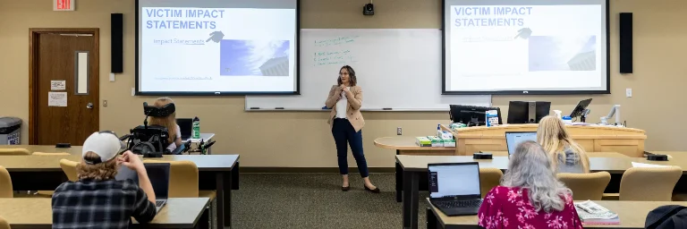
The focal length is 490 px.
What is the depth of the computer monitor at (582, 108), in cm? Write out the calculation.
Endpoints: (587, 98), (573, 117)
Physical size ≈ 25.2 cm
Size in pixels = √((587 - 573)² + (117 - 98)²) = 24 px
Distance from the camera = focal length × physical size / size in pixels = 490 × 25.2 / 24 = 514.5 cm
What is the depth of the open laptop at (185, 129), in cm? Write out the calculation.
Endpoints: (184, 118), (184, 140)
Physical size ≈ 22.2 cm
Size in pixels = 140 - 118 = 22 px
Distance from the camera = focal length × physical size / size in pixels = 490 × 22.2 / 22 = 494.5 cm
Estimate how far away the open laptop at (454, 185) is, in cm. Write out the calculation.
Endpoints: (428, 189), (480, 189)
Physical size ≈ 26.2 cm
Size in pixels = 480 - 428 = 52 px
Distance from the camera = focal length × physical size / size in pixels = 490 × 26.2 / 52 = 246.9 cm
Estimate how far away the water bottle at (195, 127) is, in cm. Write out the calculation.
Endpoints: (195, 116), (195, 139)
Physical size ≈ 22.1 cm
Size in pixels = 139 - 116 = 23 px
Distance from the camera = focal length × physical size / size in pixels = 490 × 22.1 / 23 = 470.8 cm
